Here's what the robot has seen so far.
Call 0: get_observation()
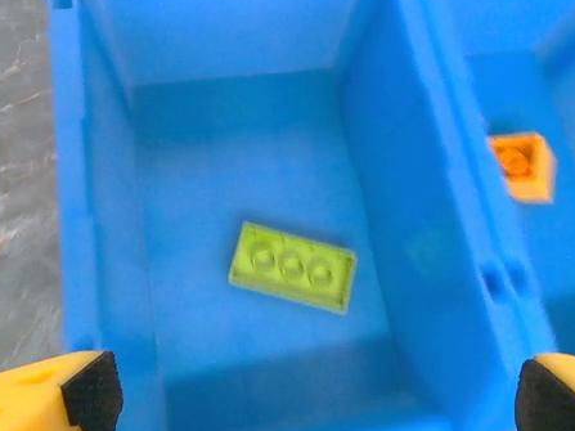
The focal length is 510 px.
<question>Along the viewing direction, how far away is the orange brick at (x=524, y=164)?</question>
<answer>11.7 inches</answer>
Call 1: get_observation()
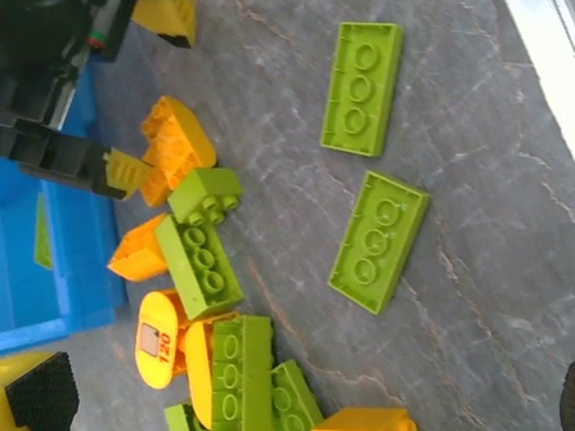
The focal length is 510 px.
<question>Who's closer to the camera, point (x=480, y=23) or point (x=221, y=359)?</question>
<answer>Point (x=480, y=23)</answer>
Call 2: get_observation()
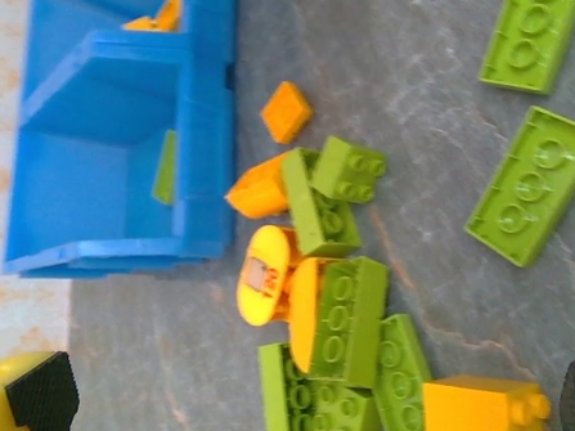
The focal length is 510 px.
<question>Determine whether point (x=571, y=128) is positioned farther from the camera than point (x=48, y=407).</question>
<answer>Yes</answer>
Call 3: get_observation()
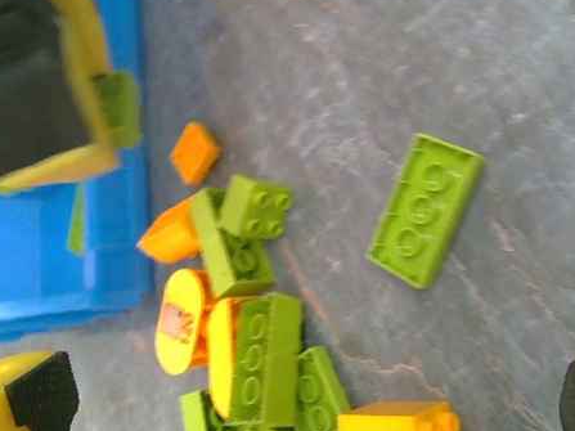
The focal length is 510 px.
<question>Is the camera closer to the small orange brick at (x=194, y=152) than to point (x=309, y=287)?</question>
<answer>No</answer>
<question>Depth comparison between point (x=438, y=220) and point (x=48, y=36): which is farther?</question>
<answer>Point (x=438, y=220)</answer>
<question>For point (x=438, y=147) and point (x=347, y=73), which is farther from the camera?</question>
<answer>Point (x=347, y=73)</answer>
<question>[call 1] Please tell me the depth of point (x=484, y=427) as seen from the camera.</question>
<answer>9.0 inches</answer>
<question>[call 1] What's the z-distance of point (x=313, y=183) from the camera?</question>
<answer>11.2 inches</answer>
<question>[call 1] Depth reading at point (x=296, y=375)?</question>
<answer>11.3 inches</answer>
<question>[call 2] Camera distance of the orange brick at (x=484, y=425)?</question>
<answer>7.9 inches</answer>
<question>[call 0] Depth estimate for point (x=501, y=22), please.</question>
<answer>11.9 inches</answer>
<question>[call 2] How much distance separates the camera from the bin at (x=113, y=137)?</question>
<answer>20.8 inches</answer>
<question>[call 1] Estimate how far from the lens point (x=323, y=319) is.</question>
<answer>11.2 inches</answer>
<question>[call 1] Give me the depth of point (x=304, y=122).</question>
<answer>11.2 inches</answer>
